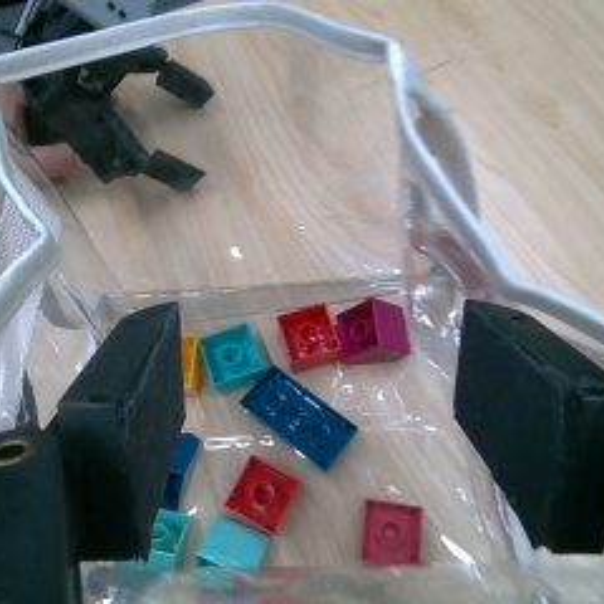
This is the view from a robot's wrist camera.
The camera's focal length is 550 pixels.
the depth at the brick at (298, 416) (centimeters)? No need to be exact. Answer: about 32cm
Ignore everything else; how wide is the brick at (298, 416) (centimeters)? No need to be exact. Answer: about 3cm
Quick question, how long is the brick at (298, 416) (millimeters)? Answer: about 61mm
